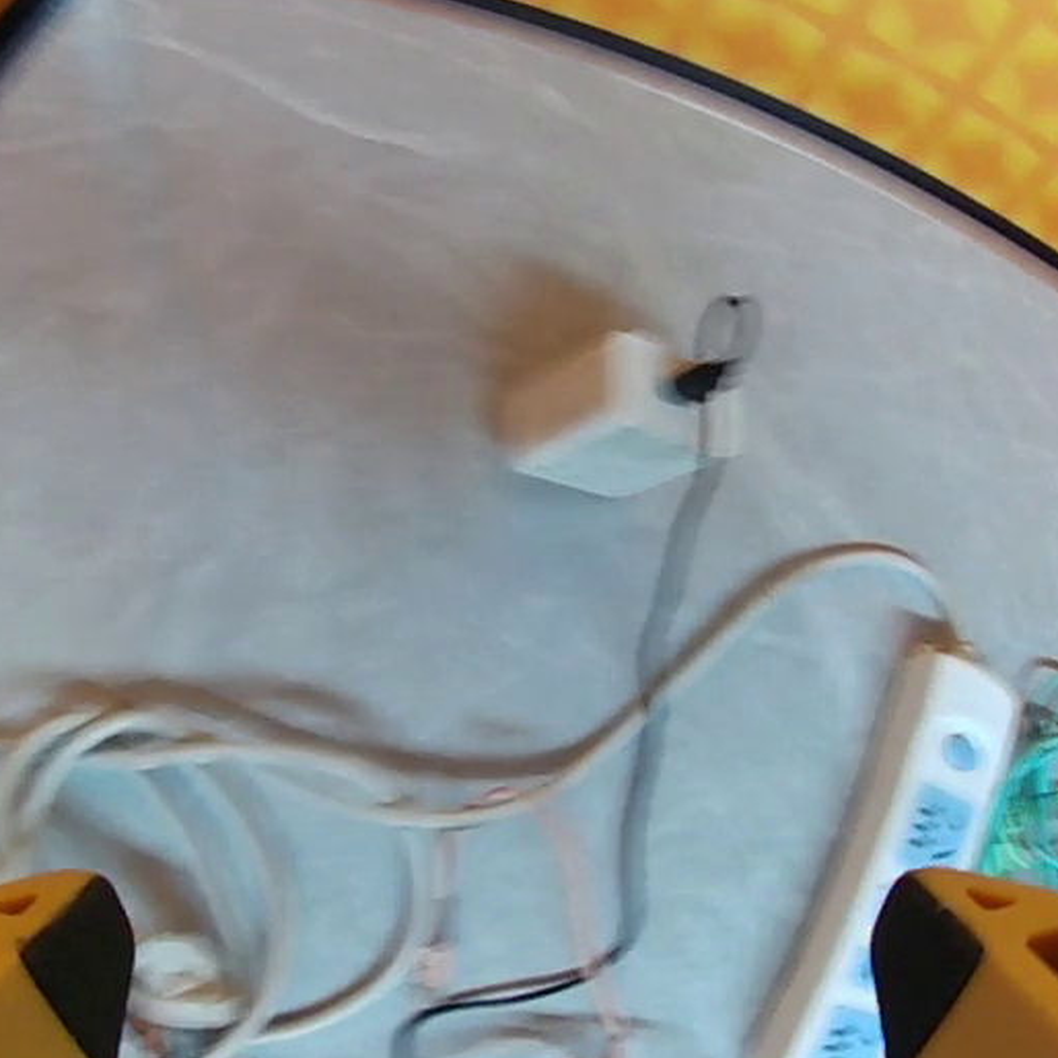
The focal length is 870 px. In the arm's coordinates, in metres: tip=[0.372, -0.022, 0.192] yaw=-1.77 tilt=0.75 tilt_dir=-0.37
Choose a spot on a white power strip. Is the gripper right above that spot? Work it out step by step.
White power strip: at (939, 758)
Going straight down, the gripper lands at: (392, 788)
Gap right in the picture: about 0.218 m
Gap up in the picture: about -0.003 m
Picture right, in the arm's axes = (cos(yaw), sin(yaw)) = (cos(-1.77), sin(-1.77)) = (-0.198, -0.980)
Picture up, in the arm's axes = (-sin(yaw), cos(yaw)) = (0.980, -0.198)
Move = gap right * picture right + gap up * picture up = 0.218 * (-0.198, -0.980) + (-0.003) * (0.980, -0.198) = (-0.046, -0.213) m
New position = tip + move = (0.372, -0.022) + (-0.046, -0.213) = (0.326, -0.235) m
Distance to move = sqrt((-0.046)^2 + (-0.213)^2) = 0.218 m
Lined up (within 0.02 m)? 0.218 >= 0.02, so no
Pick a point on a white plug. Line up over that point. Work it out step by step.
White plug: at (595, 425)
Going straight down, the gripper lands at: (392, 788)
Gap right in the picture: about 0.059 m
Gap up in the picture: about 0.115 m
Picture right, in the arm's axes = (cos(yaw), sin(yaw)) = (cos(-1.77), sin(-1.77)) = (-0.198, -0.980)
Picture up, in the arm's axes = (-sin(yaw), cos(yaw)) = (0.980, -0.198)
Move = gap right * picture right + gap up * picture up = 0.059 * (-0.198, -0.980) + 0.115 * (0.980, -0.198) = (0.101, -0.081) m
New position = tip + move = (0.372, -0.022) + (0.101, -0.081) = (0.473, -0.103) m
Distance to move = sqrt(0.101^2 + (-0.081)^2) = 0.129 m
Lined up already (within 0.02 m)? 0.129 >= 0.02, so no
